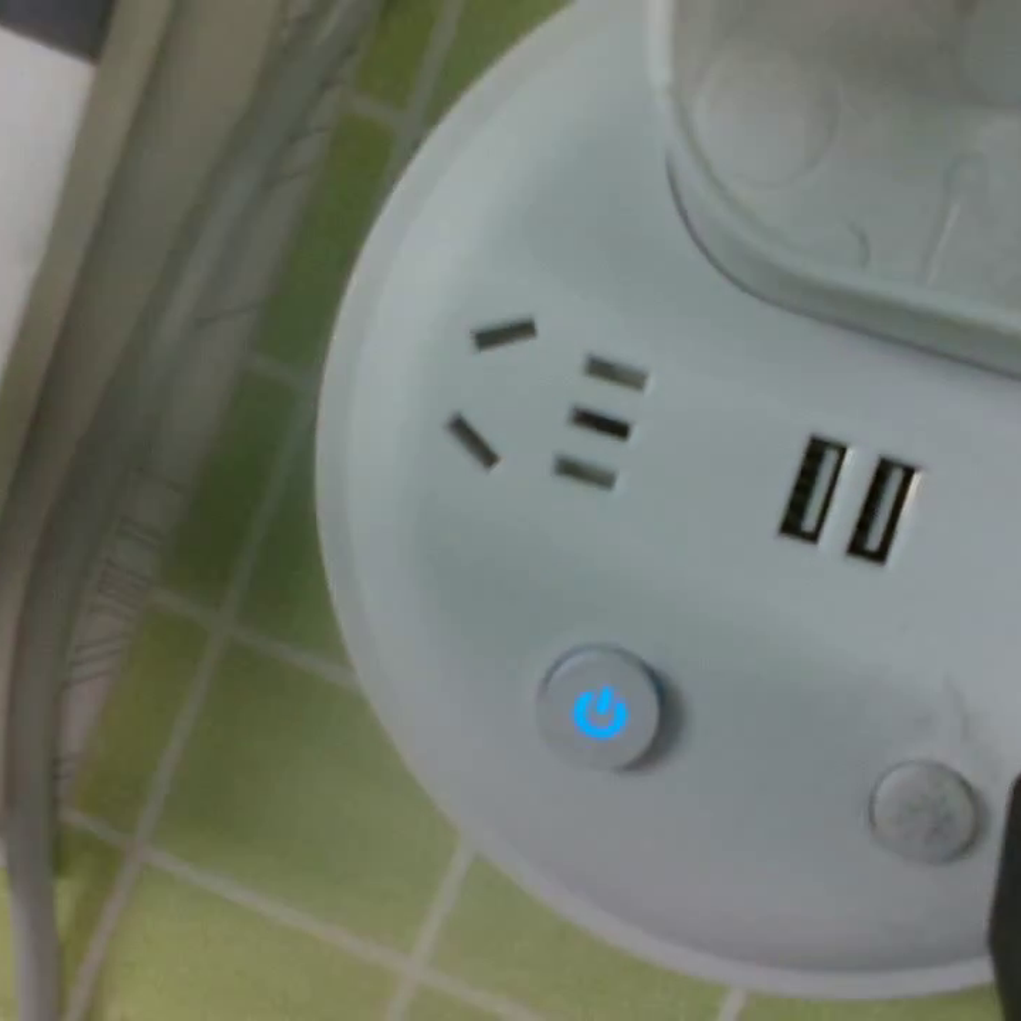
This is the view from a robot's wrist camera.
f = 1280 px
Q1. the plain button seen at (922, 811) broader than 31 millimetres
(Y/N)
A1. N.

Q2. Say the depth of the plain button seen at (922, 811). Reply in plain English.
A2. The plain button seen at (922, 811) lies at roughly 160 millimetres from the camera.

